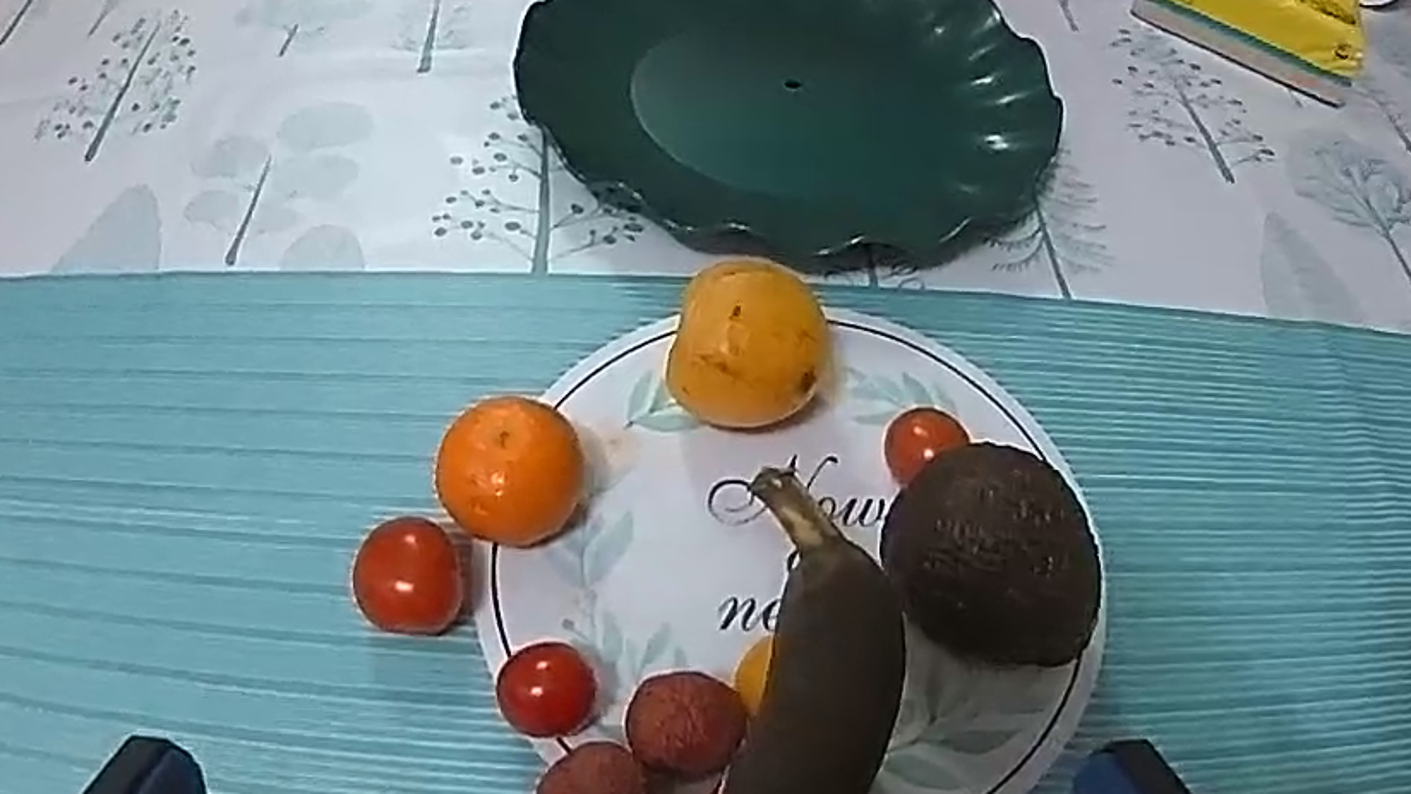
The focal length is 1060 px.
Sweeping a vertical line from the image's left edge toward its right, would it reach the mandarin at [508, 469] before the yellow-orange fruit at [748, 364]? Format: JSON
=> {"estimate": "yes"}
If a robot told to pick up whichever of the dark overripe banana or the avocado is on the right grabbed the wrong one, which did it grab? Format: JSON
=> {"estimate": "the dark overripe banana"}
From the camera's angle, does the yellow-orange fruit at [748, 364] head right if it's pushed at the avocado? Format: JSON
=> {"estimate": "yes"}
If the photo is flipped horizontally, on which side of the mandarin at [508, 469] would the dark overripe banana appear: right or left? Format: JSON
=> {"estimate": "left"}
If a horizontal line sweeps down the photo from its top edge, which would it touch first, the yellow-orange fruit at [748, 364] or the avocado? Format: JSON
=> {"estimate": "the yellow-orange fruit"}
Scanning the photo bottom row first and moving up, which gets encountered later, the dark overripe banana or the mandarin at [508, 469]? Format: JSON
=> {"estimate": "the mandarin"}
